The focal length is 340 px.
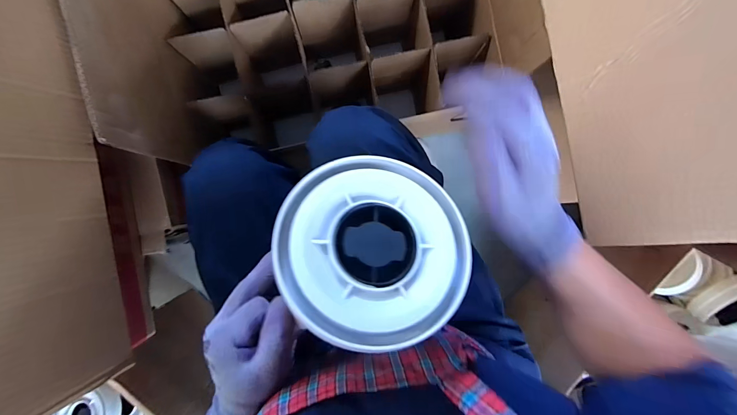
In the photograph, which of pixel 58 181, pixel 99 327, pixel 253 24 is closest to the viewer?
pixel 58 181

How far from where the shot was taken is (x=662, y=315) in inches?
12.27

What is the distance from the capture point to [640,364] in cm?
30.0

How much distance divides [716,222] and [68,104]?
69.4 centimetres

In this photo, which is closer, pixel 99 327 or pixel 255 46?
pixel 99 327

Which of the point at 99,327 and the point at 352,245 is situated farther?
the point at 99,327

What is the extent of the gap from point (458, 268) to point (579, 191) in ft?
0.822

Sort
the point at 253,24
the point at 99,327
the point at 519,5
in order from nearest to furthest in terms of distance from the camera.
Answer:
1. the point at 99,327
2. the point at 519,5
3. the point at 253,24

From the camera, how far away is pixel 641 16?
322 millimetres

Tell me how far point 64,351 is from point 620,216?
25.27 inches

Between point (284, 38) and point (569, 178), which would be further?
point (284, 38)

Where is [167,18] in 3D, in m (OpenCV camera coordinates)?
(-0.379, -0.355, 0.634)

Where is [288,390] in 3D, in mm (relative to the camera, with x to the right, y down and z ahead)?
(-67, 153, 282)

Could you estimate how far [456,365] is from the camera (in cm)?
25.9

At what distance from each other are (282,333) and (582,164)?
366mm

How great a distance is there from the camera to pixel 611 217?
379mm

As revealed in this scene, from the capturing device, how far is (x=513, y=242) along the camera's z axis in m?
0.290

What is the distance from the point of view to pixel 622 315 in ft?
1.010

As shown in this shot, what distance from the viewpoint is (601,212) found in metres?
0.383

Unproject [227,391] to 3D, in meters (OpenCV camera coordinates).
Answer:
(-0.117, 0.152, 0.279)

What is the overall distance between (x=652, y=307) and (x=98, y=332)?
612mm

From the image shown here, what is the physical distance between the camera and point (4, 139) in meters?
0.326

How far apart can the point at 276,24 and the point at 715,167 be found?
2.271ft
